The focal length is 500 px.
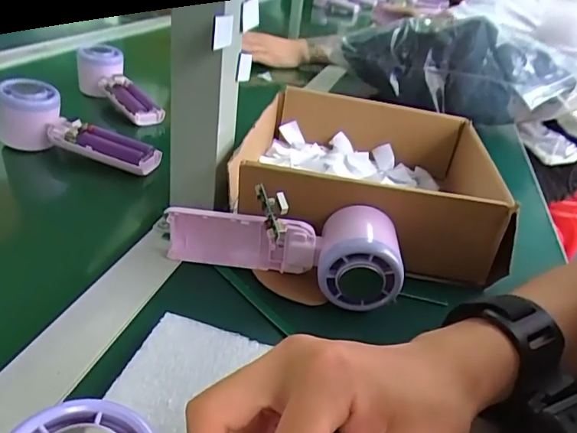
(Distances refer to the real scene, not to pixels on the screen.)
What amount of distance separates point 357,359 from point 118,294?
0.669 ft

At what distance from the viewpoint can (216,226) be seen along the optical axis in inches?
13.70

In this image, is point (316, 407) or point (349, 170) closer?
point (316, 407)

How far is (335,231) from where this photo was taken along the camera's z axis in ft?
1.20

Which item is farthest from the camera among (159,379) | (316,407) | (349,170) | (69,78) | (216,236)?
(69,78)

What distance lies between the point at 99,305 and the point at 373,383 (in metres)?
0.21

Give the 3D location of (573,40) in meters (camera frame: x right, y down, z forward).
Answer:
(0.556, -0.344, 0.965)

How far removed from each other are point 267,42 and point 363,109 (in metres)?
0.47

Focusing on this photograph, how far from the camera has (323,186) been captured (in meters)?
0.35

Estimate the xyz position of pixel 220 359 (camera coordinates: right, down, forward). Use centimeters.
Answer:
(-3.8, 8.0, 27.7)

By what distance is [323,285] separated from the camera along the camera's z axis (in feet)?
1.10

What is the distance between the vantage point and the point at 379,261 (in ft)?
1.05

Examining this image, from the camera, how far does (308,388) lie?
17.6 centimetres

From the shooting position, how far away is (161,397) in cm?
25.2

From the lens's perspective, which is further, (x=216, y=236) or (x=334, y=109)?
(x=334, y=109)

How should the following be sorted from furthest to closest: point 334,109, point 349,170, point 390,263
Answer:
1. point 334,109
2. point 349,170
3. point 390,263

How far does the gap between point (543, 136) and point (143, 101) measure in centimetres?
98.2

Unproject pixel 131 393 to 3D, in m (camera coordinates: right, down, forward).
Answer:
(-0.080, 0.090, 0.252)

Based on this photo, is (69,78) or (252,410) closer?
(252,410)

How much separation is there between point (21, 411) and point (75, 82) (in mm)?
517

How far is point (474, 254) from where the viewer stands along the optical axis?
37.2cm

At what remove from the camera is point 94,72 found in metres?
0.63

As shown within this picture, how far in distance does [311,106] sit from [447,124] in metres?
0.15
